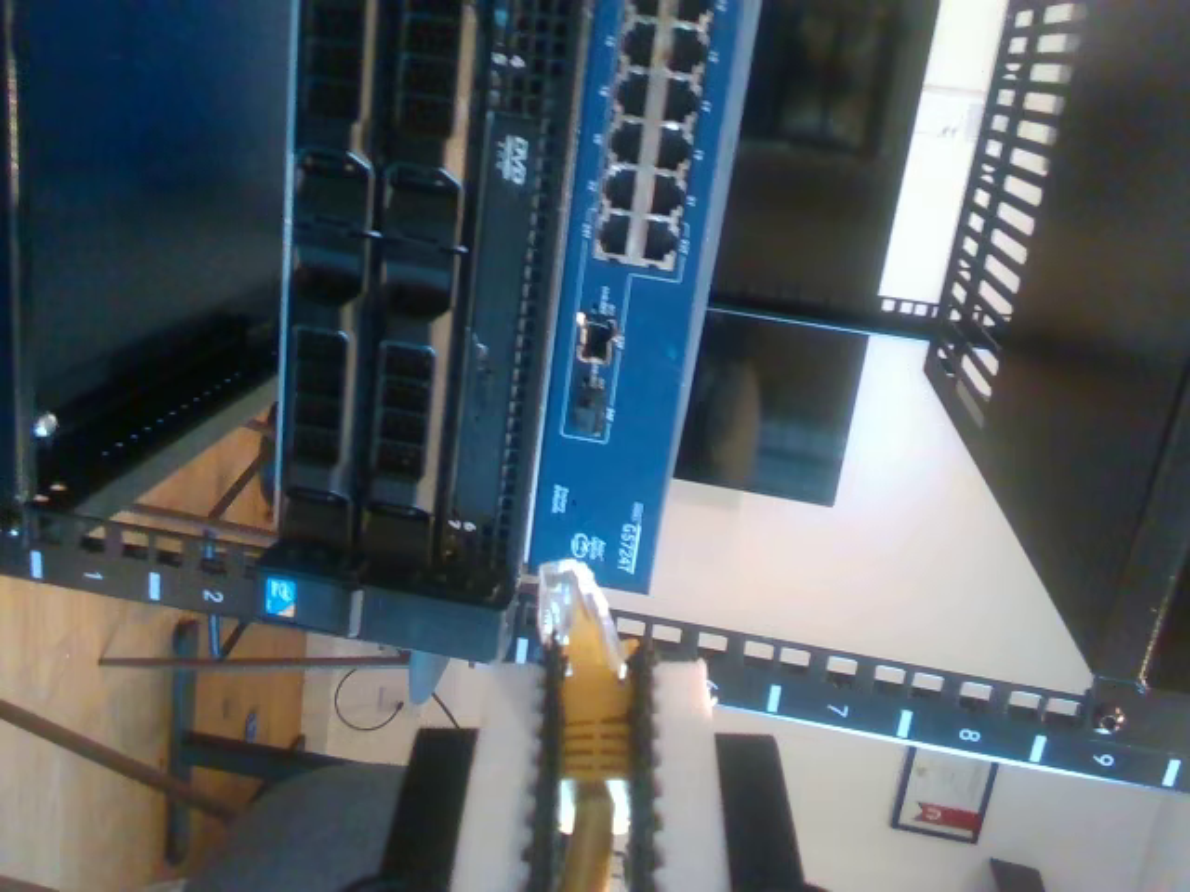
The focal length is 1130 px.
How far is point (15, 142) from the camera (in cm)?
36.7
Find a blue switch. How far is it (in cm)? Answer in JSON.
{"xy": [642, 281], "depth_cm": 36.0}
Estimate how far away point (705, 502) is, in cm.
297.8
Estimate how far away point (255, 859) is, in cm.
114.5
